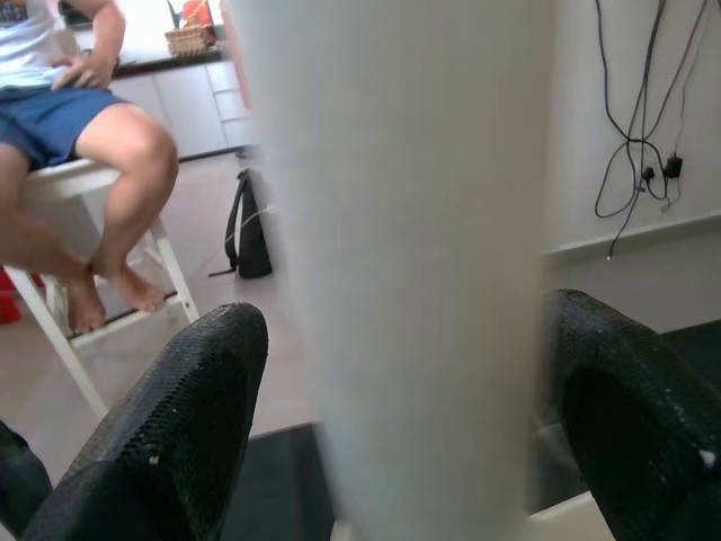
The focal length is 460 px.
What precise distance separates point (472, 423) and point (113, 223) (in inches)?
43.74

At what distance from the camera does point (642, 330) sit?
0.250 feet

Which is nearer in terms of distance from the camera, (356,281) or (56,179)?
(356,281)

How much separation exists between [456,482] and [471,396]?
2.0 cm

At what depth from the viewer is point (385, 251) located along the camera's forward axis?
0.065 meters

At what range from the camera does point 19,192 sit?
92.9 centimetres

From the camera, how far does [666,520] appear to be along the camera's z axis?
6.1 centimetres

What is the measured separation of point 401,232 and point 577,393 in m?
0.042

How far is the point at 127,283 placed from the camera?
113.6 centimetres

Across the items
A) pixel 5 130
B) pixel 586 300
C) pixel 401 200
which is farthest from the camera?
pixel 5 130

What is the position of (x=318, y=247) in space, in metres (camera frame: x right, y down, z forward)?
(-0.006, -0.003, 0.066)

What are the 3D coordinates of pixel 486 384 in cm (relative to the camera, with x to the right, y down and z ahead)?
(2.0, 1.9, 7.4)

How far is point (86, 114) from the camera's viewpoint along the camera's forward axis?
3.108ft

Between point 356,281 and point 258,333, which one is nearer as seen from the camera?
point 356,281

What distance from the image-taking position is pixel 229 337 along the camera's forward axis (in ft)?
0.270

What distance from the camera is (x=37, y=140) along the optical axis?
0.955 m

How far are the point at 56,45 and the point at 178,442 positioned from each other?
1.253m
